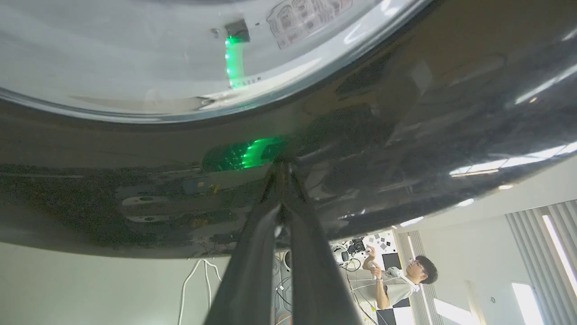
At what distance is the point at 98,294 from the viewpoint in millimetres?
511

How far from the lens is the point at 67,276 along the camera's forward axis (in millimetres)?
445

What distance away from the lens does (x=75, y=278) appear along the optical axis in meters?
0.463

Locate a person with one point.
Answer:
(400,280)
